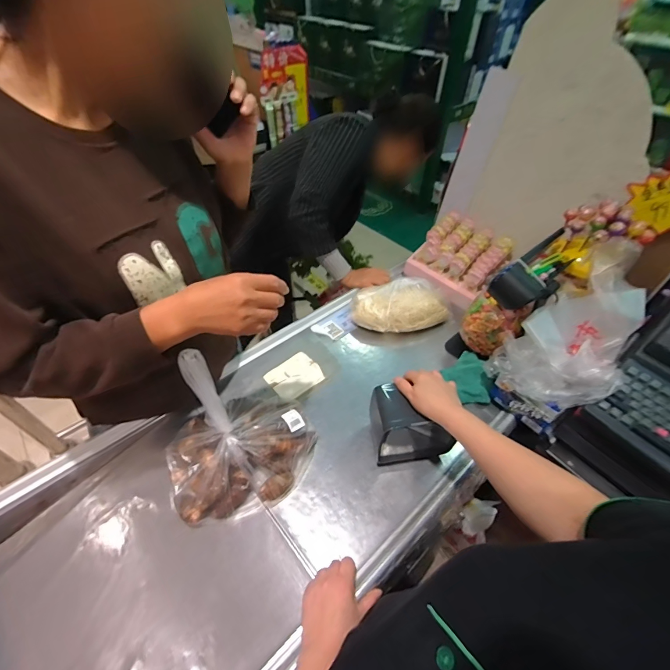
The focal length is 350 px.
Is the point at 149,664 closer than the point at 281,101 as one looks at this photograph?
Yes

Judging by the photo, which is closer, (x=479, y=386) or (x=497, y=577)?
(x=497, y=577)

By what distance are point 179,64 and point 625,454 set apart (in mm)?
893

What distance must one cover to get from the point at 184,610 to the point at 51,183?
0.64 m

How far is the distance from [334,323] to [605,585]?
0.74 metres

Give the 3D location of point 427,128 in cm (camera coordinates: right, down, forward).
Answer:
(30.4, -67.7, 113.6)

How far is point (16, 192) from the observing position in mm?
381

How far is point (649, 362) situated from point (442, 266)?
498 millimetres

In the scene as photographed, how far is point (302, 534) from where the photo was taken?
0.57 m

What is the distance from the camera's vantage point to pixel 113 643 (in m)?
0.54

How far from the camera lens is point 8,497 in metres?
0.61

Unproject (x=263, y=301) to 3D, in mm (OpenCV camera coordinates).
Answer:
(-102, -48, 494)

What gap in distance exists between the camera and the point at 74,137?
0.43 m

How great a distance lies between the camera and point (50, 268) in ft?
1.38

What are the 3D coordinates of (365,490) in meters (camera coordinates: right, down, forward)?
(0.055, 0.282, 0.632)

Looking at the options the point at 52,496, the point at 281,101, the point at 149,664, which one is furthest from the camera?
the point at 281,101

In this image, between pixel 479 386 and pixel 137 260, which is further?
pixel 479 386

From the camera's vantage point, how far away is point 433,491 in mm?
614

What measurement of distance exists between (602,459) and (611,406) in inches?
4.27

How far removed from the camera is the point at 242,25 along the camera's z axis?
1914 millimetres

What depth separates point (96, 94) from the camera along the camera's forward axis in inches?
17.12

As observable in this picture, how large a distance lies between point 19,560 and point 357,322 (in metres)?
0.81

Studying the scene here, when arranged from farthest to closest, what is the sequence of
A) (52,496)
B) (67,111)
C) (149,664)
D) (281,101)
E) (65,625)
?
(281,101), (52,496), (65,625), (149,664), (67,111)
